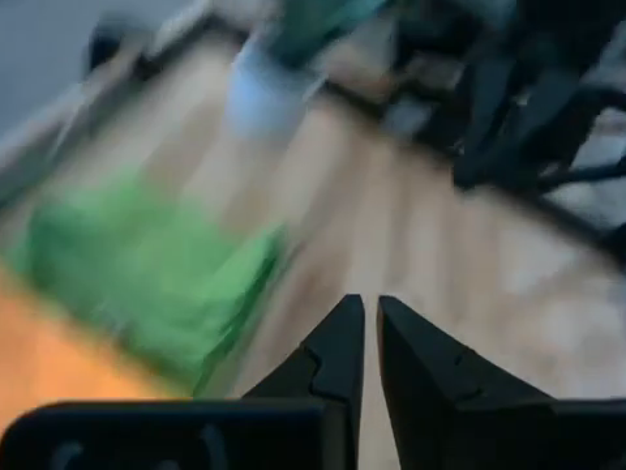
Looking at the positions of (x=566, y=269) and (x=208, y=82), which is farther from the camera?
(x=566, y=269)

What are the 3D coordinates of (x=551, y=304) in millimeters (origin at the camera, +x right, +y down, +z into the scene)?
(306, 90, 525)

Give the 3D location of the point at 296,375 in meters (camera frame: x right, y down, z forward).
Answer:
(-0.002, 0.022, 0.065)

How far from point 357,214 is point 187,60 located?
0.275 m

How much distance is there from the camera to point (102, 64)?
1.467 feet

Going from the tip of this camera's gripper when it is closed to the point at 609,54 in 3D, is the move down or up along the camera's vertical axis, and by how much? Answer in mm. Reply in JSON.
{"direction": "up", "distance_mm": 115}

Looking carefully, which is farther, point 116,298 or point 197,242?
point 197,242

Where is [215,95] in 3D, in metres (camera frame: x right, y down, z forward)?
(-0.111, -0.160, 0.493)

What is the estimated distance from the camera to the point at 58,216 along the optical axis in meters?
0.299

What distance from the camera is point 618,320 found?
1.857 ft

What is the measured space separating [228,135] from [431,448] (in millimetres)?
438

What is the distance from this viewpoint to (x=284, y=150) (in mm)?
487

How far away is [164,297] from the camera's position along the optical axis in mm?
291

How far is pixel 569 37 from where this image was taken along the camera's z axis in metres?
0.224

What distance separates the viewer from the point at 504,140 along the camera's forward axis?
0.712 feet

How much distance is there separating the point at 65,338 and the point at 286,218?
0.221 meters

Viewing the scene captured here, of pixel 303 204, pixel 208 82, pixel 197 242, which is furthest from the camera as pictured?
pixel 208 82

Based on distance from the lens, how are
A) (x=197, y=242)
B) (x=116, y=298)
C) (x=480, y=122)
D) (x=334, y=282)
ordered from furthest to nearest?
(x=334, y=282)
(x=197, y=242)
(x=116, y=298)
(x=480, y=122)

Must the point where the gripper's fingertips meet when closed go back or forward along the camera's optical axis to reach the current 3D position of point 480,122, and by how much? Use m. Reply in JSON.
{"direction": "forward", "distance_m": 0.118}

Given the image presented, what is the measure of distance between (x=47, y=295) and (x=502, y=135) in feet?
0.980

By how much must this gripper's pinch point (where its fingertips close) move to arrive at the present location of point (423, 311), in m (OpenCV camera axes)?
(0.098, 0.058, 0.317)

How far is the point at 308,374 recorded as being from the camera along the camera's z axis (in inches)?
2.56

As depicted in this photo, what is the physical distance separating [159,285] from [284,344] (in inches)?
4.29

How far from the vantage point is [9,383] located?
25.2 centimetres

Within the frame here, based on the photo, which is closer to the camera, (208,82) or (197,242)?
(197,242)

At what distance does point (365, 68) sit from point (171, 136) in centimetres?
37.0

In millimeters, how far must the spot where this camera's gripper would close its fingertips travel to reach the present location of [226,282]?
204
